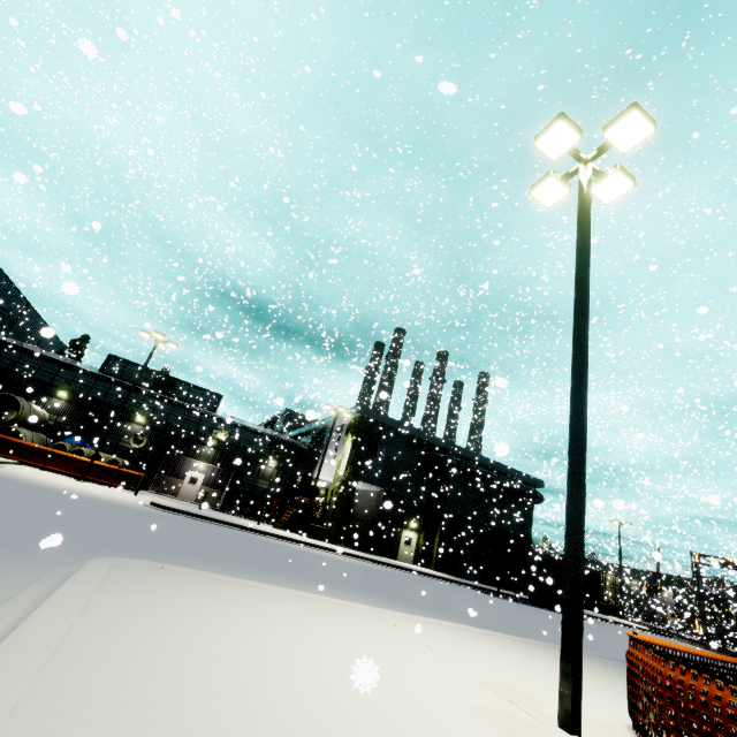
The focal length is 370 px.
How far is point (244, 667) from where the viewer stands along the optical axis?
11.5ft

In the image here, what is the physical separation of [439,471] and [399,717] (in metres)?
31.5

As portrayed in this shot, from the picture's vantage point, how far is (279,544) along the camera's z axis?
19.4 metres

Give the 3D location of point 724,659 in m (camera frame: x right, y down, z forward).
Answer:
(5.98, 4.88, 6.19)

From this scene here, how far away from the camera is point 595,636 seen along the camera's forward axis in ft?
59.7

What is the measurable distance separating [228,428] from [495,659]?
3255cm

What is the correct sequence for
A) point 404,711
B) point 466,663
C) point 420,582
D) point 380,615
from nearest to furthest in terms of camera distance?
point 404,711 < point 466,663 < point 380,615 < point 420,582

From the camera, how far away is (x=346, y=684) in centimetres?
375

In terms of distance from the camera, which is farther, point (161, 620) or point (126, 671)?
point (161, 620)

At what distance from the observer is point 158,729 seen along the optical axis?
2.31m

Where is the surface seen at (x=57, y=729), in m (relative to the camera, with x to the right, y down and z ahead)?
(-1.76, 2.04, 2.08)

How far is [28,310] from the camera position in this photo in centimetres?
4047

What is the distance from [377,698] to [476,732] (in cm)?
97

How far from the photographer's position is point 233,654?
3688 millimetres

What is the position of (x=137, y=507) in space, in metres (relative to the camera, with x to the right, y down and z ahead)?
(-11.19, 6.73, 17.86)

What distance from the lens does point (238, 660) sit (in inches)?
142

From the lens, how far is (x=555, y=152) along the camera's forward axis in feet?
26.0

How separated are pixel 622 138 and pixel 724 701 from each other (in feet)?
28.9

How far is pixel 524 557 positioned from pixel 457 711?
26.9 m

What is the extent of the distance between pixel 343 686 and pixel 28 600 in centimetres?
361

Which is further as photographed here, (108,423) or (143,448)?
(108,423)

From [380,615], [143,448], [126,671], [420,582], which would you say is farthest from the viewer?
[143,448]

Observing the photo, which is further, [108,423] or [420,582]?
[108,423]
